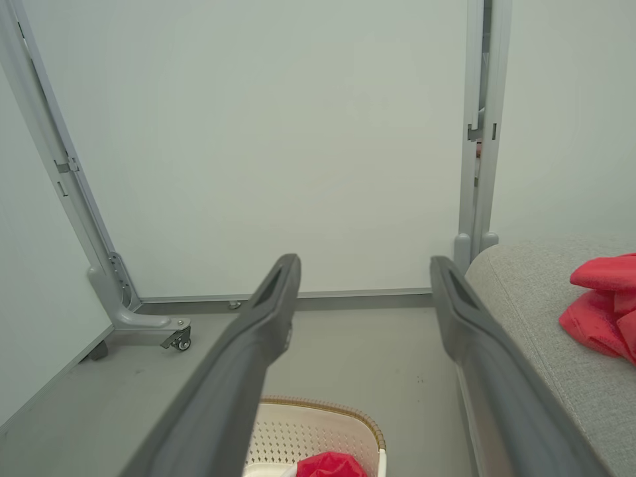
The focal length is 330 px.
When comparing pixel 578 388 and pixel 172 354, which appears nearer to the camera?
pixel 578 388

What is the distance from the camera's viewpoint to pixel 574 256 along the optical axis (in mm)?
403

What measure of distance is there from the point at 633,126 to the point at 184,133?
1006 mm

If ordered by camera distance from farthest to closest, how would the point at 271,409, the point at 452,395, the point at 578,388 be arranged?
the point at 452,395 > the point at 271,409 > the point at 578,388

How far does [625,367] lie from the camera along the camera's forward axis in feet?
0.807

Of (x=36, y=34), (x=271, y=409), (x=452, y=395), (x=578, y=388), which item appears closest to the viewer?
(x=578, y=388)

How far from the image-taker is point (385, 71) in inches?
26.42

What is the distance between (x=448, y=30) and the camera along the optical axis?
61.9 centimetres

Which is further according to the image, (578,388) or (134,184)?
(134,184)

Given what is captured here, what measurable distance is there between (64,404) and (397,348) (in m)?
0.797

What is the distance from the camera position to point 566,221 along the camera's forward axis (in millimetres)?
714

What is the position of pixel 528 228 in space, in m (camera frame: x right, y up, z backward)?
(0.512, 0.023, -0.739)

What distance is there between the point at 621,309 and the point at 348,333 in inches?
25.69

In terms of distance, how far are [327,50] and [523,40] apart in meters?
0.396

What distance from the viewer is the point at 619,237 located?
0.424 meters

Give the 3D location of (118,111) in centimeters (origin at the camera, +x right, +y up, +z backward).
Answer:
(-46.8, 29.9, -80.3)

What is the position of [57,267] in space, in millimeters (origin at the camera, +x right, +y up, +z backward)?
(-580, -65, -775)

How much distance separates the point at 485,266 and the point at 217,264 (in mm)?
705

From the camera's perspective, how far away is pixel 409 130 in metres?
0.707

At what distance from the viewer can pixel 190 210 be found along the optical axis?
2.891 feet

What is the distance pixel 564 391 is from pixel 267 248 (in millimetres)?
728

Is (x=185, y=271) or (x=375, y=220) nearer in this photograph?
(x=375, y=220)

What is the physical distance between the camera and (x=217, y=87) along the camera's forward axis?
0.744 metres
